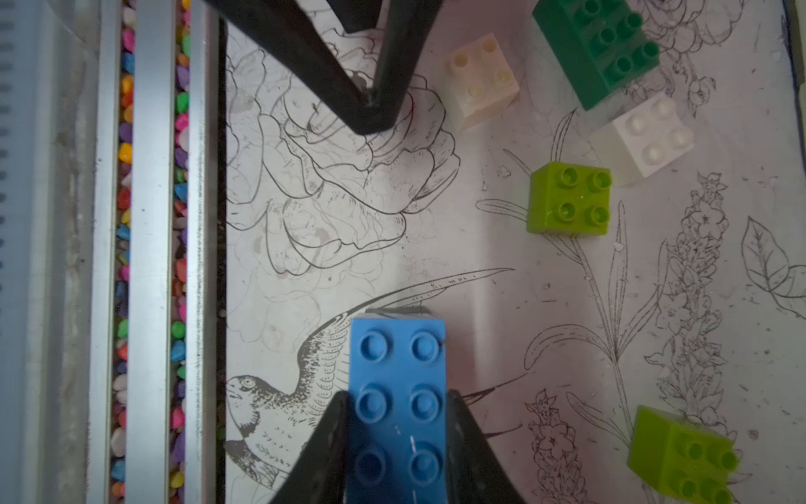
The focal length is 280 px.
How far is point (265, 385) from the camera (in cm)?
15.0
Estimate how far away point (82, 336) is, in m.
0.146
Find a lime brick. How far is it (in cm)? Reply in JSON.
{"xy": [569, 190], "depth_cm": 14.0}
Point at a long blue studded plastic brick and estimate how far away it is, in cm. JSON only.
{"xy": [396, 463], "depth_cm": 8.3}
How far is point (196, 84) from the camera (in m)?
0.156
